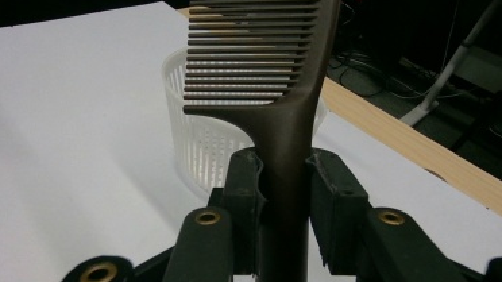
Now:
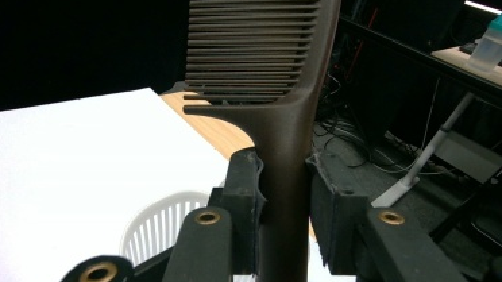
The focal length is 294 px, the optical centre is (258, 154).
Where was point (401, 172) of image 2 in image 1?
[419, 97]
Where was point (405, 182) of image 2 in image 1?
[423, 107]
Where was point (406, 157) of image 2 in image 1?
[425, 83]
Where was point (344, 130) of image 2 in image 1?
[359, 61]
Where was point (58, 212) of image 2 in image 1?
[101, 92]
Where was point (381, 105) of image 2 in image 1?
[397, 29]
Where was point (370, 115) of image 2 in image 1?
[386, 41]
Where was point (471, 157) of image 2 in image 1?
[494, 72]
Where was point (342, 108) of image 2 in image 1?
[356, 39]
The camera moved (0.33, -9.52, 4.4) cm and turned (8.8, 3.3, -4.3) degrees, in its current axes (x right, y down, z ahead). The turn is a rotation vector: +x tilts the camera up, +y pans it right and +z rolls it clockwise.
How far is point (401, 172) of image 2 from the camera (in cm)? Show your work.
In image 1: (419, 97)
Lens distortion: small
Corrected for the turn = (419, 97) rotated by (-8.8, -3.3, 4.3) degrees = (397, 155)
Parallax in y = 155 - 172 = -17 px
Pixels from centre = 155 - 154 = 1 px
Depth = (focal length * move down - pixels from centre * move ahead) / parallax = (294 * (-9.52) - 1 * 4.4) / (-17) = (-2798.88 - 4.4) / (-17) = -2803.28 / (-17) = 164.9 cm
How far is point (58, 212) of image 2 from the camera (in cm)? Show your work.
In image 1: (101, 92)
Lens distortion: small
Corrected for the turn = (101, 92) rotated by (-8.8, -3.3, 4.3) degrees = (86, 125)
Parallax in y = 125 - 212 = -87 px
Pixels from centre = 125 - 154 = -29 px
Depth = (focal length * move down - pixels from centre * move ahead) / parallax = (294 * (-9.52) - (-29) * 4.4) / (-87) = (-2798.88 - (-127.6)) / (-87) = -2671.28 / (-87) = 30.7 cm
